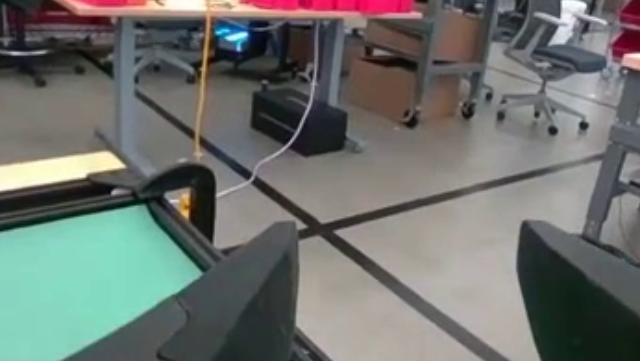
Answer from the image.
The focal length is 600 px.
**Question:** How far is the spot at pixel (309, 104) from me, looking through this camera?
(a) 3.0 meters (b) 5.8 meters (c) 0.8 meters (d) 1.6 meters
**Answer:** a

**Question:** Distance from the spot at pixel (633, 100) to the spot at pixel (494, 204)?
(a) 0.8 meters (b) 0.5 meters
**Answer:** a

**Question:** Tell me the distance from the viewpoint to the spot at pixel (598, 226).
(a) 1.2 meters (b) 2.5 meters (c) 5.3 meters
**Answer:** b

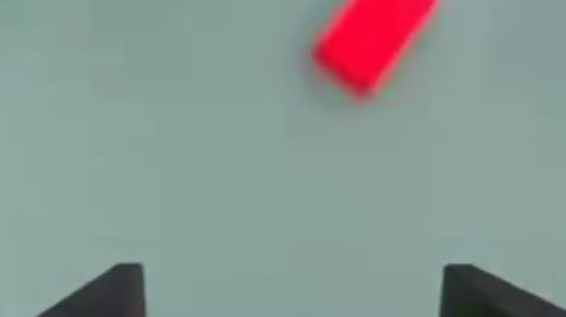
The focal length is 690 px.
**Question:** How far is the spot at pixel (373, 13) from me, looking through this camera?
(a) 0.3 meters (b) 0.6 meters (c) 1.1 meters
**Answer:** a

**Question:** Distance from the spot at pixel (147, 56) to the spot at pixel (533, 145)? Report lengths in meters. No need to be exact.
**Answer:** 0.2 meters

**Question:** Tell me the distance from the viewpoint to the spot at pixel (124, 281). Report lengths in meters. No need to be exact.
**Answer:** 0.1 meters

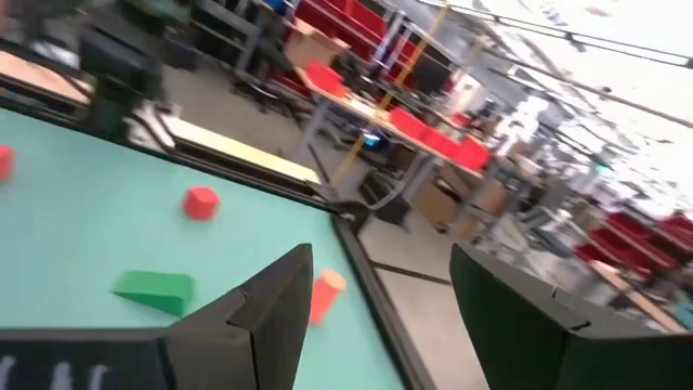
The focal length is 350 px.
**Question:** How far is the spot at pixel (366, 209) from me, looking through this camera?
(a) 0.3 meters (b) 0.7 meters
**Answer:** b

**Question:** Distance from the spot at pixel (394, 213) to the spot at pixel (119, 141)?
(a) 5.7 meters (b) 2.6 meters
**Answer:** b

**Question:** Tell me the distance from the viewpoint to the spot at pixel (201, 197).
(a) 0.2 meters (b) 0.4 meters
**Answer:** b

